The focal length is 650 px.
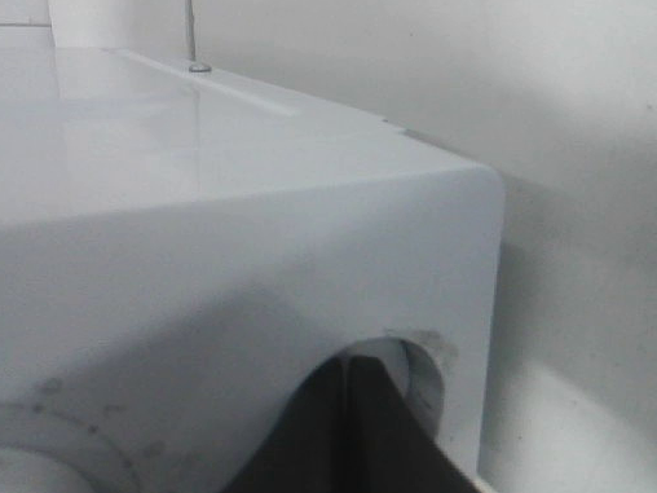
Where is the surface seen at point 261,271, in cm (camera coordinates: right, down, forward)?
(-1.0, 0.4, 9.6)

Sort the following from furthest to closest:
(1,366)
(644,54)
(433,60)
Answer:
(433,60) → (644,54) → (1,366)

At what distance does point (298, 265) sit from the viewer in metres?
0.099

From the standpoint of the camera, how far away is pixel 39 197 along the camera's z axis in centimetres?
8.8

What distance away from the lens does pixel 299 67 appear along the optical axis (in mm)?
225

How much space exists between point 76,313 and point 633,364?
3.67 inches

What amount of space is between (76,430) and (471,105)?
0.104m

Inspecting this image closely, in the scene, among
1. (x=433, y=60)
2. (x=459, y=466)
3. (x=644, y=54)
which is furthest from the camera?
(x=433, y=60)

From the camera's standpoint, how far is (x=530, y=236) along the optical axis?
135 millimetres

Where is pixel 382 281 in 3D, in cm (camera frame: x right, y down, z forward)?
(0.9, 0.6, 10.7)

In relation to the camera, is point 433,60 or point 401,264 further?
point 433,60

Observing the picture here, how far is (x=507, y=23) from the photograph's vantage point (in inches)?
5.19

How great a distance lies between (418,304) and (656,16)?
60 millimetres

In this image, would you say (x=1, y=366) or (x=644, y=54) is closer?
(x=1, y=366)

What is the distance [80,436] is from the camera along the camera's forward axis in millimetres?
89

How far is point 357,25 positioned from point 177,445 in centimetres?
13.2

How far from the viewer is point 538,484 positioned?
14.4 centimetres

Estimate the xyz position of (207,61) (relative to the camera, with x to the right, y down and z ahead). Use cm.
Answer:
(-5.9, -9.1, 31.7)

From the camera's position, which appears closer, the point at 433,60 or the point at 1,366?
the point at 1,366

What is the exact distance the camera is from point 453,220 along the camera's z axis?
11.0 centimetres

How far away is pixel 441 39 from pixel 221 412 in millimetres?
100

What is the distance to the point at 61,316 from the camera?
84mm

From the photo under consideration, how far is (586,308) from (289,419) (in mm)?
64
